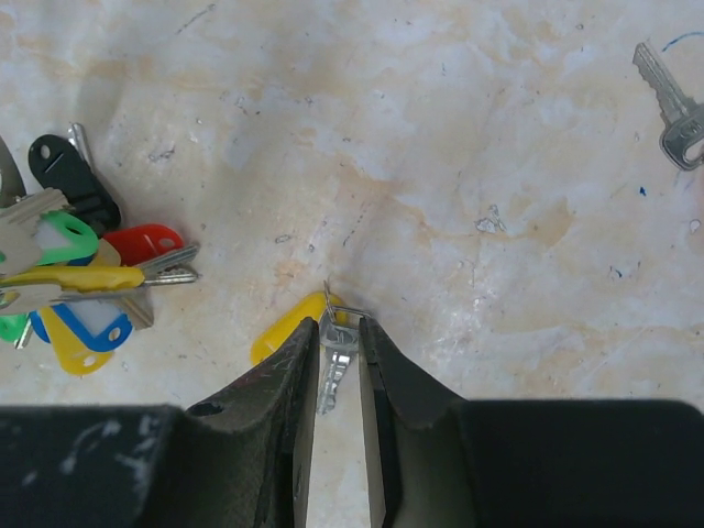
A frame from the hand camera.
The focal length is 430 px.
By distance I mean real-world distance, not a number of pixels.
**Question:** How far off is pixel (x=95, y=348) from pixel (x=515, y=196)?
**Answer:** 18.1cm.

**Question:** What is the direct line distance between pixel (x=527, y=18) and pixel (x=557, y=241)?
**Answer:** 8.8cm.

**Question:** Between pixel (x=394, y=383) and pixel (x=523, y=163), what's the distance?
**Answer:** 12.4cm.

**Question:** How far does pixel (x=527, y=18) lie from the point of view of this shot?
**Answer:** 16.5cm.

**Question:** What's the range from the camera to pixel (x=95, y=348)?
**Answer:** 17.2cm.

